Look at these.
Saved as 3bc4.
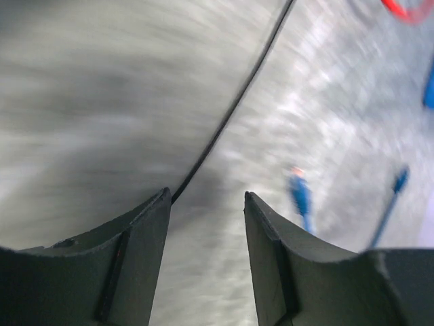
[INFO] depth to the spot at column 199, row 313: 19.9 cm
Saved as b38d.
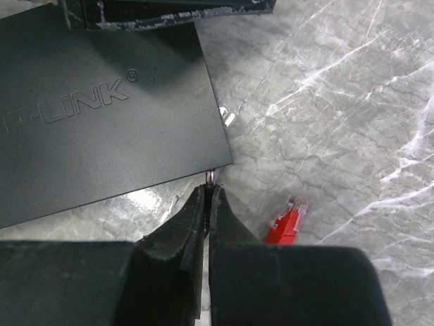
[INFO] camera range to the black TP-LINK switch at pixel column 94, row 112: 14.2 cm
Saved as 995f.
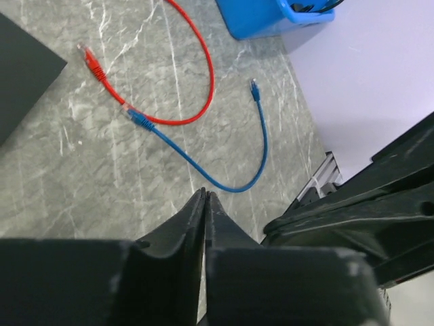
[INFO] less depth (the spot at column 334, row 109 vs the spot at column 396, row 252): the spot at column 396, row 252
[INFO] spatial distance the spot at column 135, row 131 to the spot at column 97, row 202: 9.5 cm
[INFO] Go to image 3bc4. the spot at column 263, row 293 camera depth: 9.2 cm
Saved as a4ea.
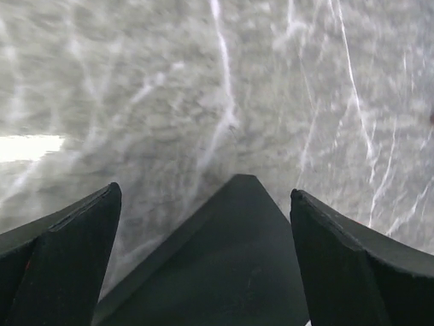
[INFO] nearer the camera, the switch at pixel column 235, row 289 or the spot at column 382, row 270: the spot at column 382, row 270
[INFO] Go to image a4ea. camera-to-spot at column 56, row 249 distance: 9.3 cm
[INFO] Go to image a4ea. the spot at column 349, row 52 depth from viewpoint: 26.2 cm
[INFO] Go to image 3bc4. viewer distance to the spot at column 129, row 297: 8.7 cm
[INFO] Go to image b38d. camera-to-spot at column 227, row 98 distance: 15.5 cm
